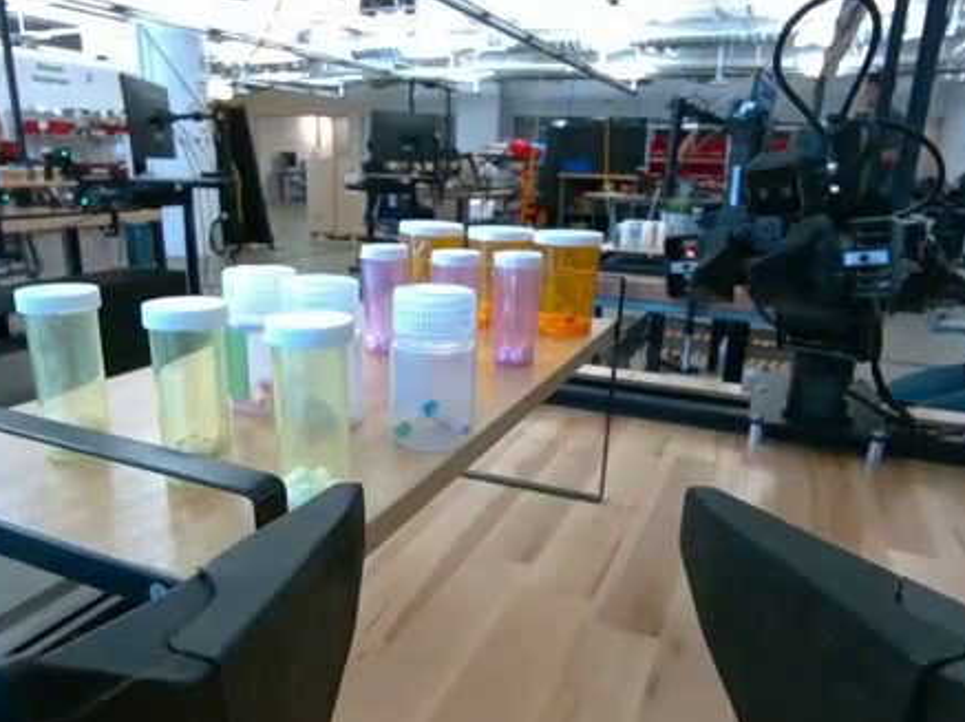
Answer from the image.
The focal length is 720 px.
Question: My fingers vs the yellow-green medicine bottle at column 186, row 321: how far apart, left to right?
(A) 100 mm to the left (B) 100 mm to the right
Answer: A

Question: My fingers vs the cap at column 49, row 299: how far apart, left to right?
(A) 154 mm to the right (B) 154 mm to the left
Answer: B

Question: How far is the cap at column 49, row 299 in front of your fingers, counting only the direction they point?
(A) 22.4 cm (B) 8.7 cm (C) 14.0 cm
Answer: C

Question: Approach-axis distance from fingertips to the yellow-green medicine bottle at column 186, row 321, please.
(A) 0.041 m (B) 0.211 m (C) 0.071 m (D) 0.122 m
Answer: D

